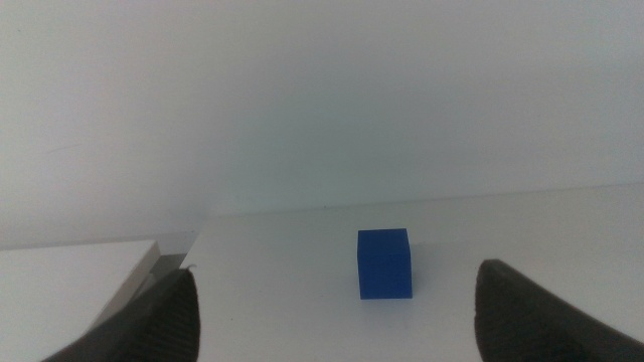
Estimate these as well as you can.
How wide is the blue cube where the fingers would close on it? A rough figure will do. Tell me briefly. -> 49 millimeters wide.
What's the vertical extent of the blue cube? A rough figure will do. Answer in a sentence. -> I'd say 52 millimeters.
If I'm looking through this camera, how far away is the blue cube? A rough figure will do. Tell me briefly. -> About 429 millimeters.
